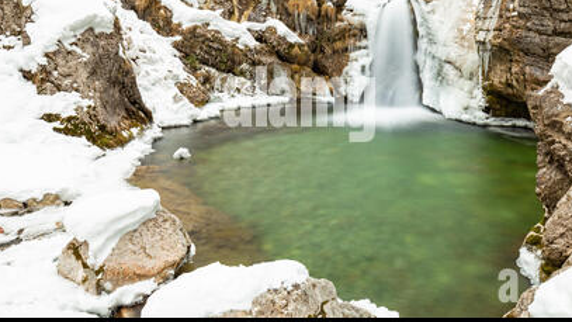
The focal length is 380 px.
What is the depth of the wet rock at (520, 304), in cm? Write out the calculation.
Opposite edges: (537, 286), (510, 318)
Physical size ≈ 34.3 cm
Size in pixels = √((537 − 510)² + (318 − 286)²) = 42 px
Depth = focal length × physical size ÷ size in pixels = 380 × 34.3 ÷ 42 = 310.3 cm
